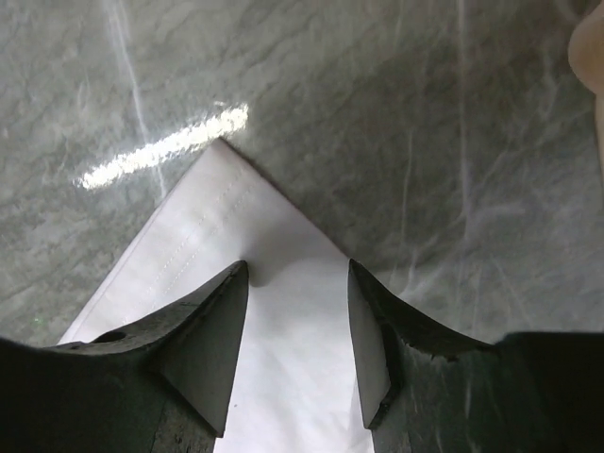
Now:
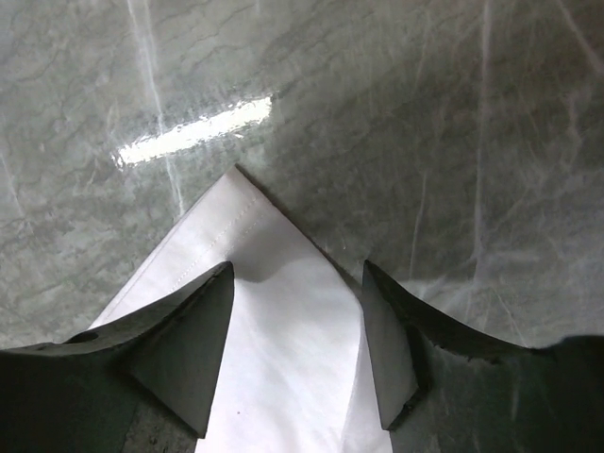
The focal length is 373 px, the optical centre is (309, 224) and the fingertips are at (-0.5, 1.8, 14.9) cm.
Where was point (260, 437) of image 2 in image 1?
[259, 432]
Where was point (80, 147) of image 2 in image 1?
[49, 130]
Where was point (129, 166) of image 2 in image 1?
[104, 147]
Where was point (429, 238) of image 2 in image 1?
[419, 198]
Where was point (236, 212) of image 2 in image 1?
[223, 185]
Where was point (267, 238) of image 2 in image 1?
[257, 211]
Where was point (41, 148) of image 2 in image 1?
[4, 134]
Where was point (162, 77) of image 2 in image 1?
[136, 47]
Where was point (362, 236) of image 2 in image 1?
[352, 202]
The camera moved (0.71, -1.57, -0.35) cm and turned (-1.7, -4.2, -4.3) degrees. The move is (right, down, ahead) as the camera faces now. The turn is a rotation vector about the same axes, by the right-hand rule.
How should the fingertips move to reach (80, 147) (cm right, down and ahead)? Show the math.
Match in image 1: (49, 130)
Lens distortion: small
With the camera's turn undone = (49, 130) rotated by (1.7, 4.2, 4.3) degrees = (93, 105)
Shift in y = 105 - 147 = -42 px
Pixels from centre = 105 - 224 = -119 px
Depth = (focal length * move down - pixels from centre * move ahead) / shift = (373 * (-1.57) - (-119) * (-0.35)) / (-42) = (-585.61 - 41.65) / (-42) = -627.26 / (-42) = 14.9 cm
Right of the camera = (x - centre x) * depth / focal length = (80 - 309) * 14.9 / 373 = -9.1 cm
Down from the camera = (y - centre y) * depth / focal length = (147 - 224) * 14.9 / 373 = -3.1 cm
Offset = (right, down, depth) - fingertips = (-9.1, -3.1, 14.9) - (-0.5, 1.8, 14.9) = (-8.6, -4.9, 0.0) cm
Between the fingers? no
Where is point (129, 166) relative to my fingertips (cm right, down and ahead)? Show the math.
Match in image 1: (104, 147)
Lens distortion: small
With the camera's turn undone = (104, 147) rotated by (1.7, 4.2, 4.3) degrees = (143, 125)
Shift in y = 125 - 166 = -41 px
Pixels from centre = 125 - 224 = -99 px
Depth = (focal length * move down - pixels from centre * move ahead) / shift = (373 * (-1.57) - (-99) * (-0.35)) / (-41) = (-585.61 - 34.65) / (-41) = -620.26 / (-41) = 15.1 cm
Right of the camera = (x - centre x) * depth / focal length = (129 - 309) * 15.1 / 373 = -7.3 cm
Down from the camera = (y - centre y) * depth / focal length = (166 - 224) * 15.1 / 373 = -2.3 cm
Offset = (right, down, depth) - fingertips = (-7.3, -2.3, 15.1) - (-0.5, 1.8, 14.9) = (-6.8, -4.1, 0.2) cm
Between the fingers? no
